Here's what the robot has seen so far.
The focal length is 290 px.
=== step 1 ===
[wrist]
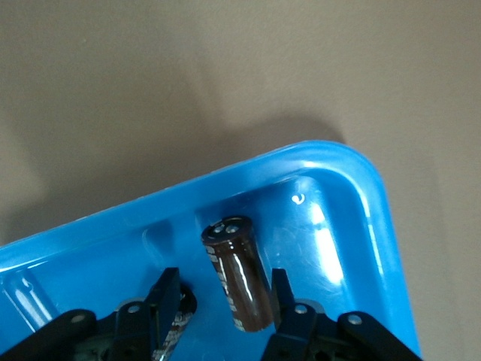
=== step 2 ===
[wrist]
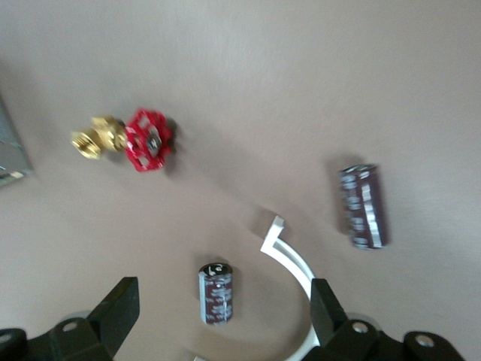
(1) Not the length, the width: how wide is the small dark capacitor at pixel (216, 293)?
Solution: About 2.9 cm.
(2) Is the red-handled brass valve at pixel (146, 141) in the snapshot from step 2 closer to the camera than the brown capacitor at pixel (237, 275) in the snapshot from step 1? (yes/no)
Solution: No.
